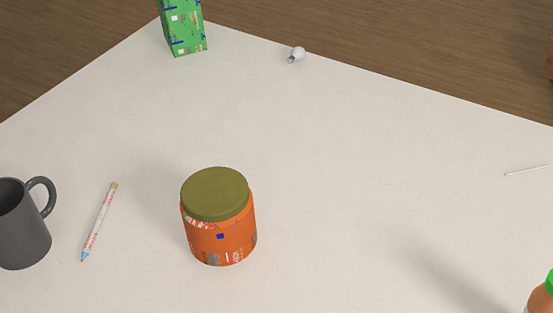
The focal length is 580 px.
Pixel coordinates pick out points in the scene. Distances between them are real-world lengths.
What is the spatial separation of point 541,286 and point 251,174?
1.350ft

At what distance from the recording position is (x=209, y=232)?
65.6 centimetres

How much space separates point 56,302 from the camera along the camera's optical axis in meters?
0.683

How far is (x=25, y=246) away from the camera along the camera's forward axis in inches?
27.64

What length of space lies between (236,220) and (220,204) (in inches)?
1.03

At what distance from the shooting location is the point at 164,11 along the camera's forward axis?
38.90 inches

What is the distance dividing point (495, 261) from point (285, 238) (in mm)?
258

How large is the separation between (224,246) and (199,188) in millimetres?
74

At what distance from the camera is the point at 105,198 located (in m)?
0.791

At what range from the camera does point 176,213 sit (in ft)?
2.548

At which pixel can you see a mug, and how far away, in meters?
(15, 229), 0.680 meters

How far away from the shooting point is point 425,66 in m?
2.508

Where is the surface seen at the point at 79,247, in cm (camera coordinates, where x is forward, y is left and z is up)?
(74.2, 25.4, -11.8)

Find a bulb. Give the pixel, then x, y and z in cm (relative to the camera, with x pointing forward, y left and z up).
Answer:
[296,55], at (100.5, -3.5, 17.7)

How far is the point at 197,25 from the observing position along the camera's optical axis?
1.029m

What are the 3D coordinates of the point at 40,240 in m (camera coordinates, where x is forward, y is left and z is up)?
(0.720, 0.295, -0.105)

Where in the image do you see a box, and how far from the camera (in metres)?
(180, 12), 1.001 metres
